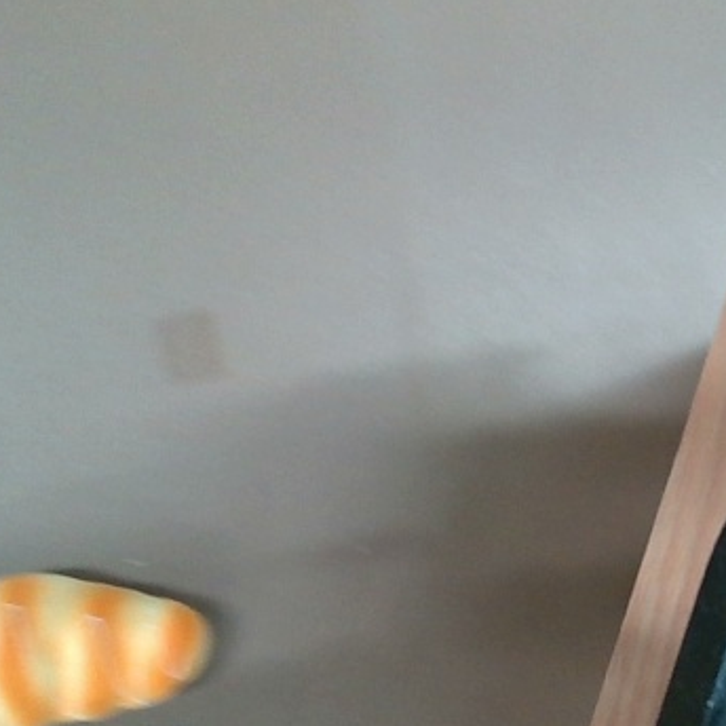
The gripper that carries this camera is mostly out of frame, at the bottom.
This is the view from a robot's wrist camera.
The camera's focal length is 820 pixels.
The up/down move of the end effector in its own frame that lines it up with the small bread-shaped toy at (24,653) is 5 centimetres down.
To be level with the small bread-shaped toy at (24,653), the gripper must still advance 13 centimetres.
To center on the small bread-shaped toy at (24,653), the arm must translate left.
